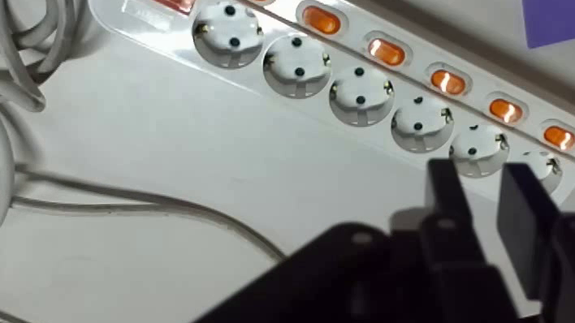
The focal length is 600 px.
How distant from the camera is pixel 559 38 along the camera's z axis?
362 mm

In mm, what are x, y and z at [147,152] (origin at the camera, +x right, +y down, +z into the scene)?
(-93, -6, 423)

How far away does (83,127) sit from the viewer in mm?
416

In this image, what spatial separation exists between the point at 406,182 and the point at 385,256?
310 mm

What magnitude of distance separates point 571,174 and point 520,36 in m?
0.10

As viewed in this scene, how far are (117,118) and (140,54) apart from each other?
0.162 ft

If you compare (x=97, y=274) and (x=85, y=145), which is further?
(x=97, y=274)

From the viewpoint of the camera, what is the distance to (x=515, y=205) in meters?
0.15

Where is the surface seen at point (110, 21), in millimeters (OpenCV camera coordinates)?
(-96, -77, 341)

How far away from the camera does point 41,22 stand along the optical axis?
1.235 feet

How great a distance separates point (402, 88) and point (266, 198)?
142mm

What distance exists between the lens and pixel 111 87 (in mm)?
399

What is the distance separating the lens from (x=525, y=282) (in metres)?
0.14

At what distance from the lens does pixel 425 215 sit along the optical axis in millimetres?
138

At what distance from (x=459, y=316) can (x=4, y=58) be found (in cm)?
35.8

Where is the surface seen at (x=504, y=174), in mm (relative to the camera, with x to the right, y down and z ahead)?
(61, 4, 161)

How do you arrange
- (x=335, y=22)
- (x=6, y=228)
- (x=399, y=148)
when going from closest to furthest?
(x=335, y=22), (x=399, y=148), (x=6, y=228)

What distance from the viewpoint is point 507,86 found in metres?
0.34

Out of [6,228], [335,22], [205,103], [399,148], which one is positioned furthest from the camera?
[6,228]

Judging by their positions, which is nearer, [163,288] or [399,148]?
[399,148]

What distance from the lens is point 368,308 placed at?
0.12 m

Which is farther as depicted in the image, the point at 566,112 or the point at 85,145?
the point at 85,145

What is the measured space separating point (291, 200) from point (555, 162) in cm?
18.6
